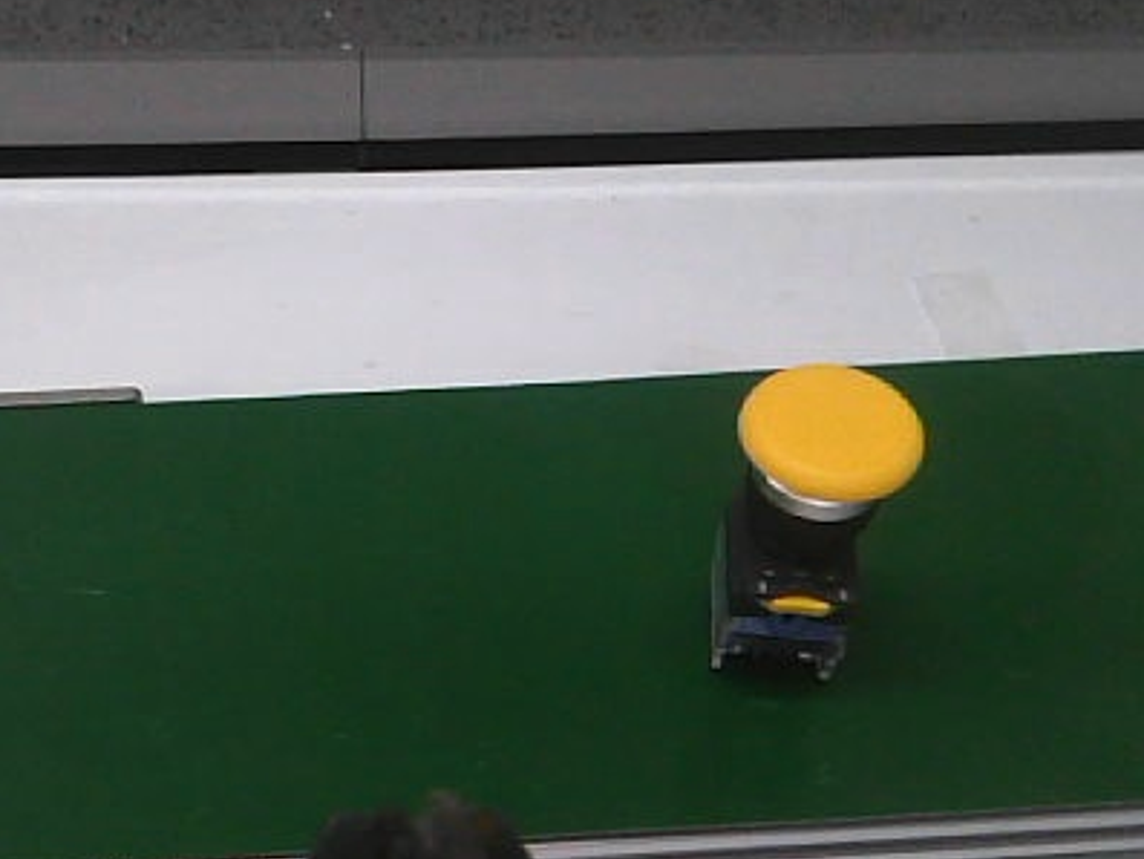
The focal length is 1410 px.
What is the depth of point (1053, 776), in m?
0.33
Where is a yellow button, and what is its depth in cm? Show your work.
Location: (828, 430)
Endpoints: (742, 432), (923, 432)
Size in pixels = 923 - 742 = 181 px
Real size: about 3.8 cm
Distance from the camera = focal length * real size / size in pixels = 1410 * 3.8 / 181 = 29.6 cm
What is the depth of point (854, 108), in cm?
58.8
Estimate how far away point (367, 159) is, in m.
0.60
